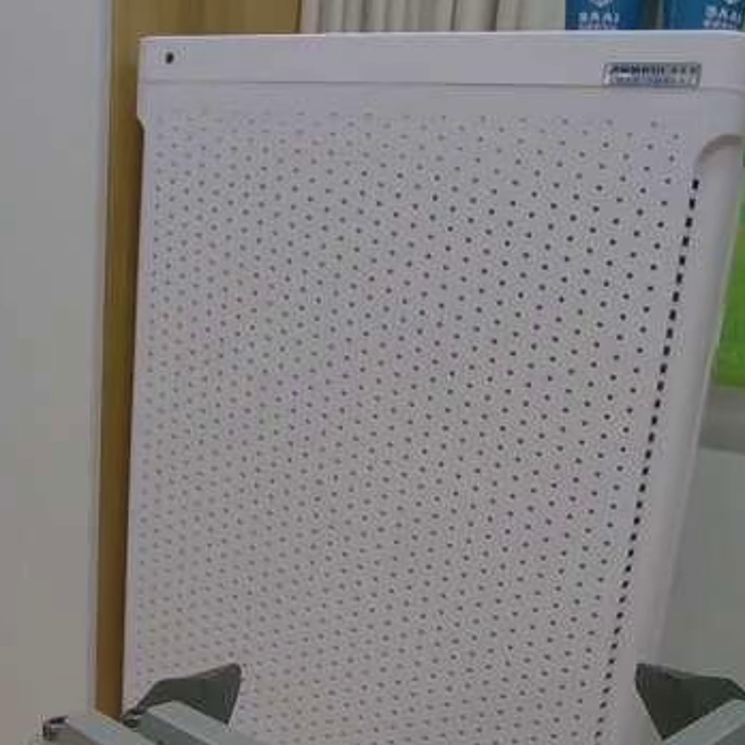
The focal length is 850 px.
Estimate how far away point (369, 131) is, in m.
0.72
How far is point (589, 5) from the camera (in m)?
0.75
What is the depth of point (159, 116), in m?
0.81
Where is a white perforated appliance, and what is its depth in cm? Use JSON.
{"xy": [439, 251], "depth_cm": 71.7}
